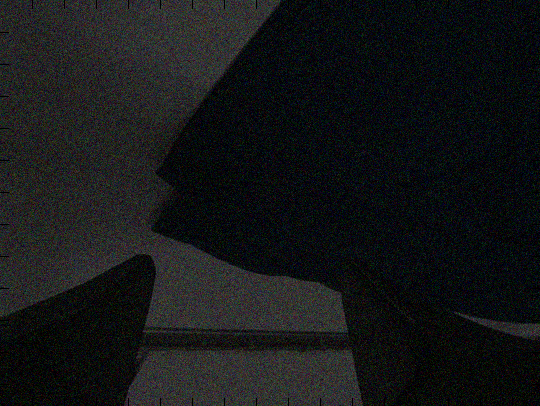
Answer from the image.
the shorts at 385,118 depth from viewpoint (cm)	22.9
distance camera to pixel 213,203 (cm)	22.2
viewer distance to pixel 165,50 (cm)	17.1
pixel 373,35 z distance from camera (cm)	19.4
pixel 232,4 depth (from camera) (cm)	16.8
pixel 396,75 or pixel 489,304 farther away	pixel 489,304
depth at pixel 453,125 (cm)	25.0
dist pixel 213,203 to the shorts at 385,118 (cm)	11.1
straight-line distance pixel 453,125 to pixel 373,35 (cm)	9.2
